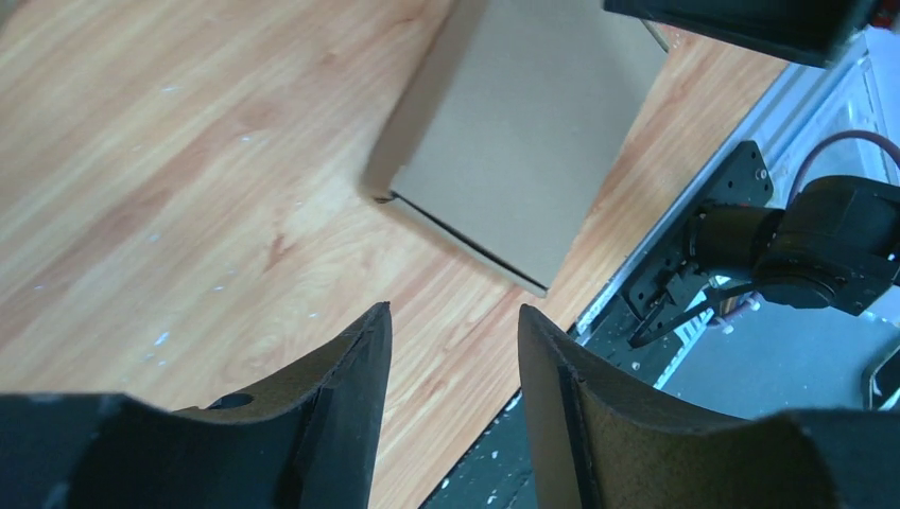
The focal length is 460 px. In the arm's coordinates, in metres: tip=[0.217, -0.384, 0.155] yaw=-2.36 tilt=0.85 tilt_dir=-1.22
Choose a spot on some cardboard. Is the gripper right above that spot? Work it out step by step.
Cardboard: pixel (495, 153)
Going straight down, the gripper lands at: (350, 256)
Offset right in the image ≈ 0.079 m
Offset up in the image ≈ 0.064 m
Image right, in the arm's axes = (cos(yaw), sin(yaw)) = (cos(-2.36), sin(-2.36)) = (-0.710, -0.704)
Image up, in the arm's axes = (-sin(yaw), cos(yaw)) = (0.704, -0.710)
Move = offset right * image right + offset up * image up = 0.079 * (-0.710, -0.704) + 0.064 * (0.704, -0.710) = (-0.011, -0.101) m
Goal = tip + move = (0.217, -0.384) + (-0.011, -0.101) = (0.206, -0.485) m
Length of the move = sqrt((-0.011)^2 + (-0.101)^2) = 0.102 m
Lined up (within 0.02 m)? 0.102 >= 0.02, so no
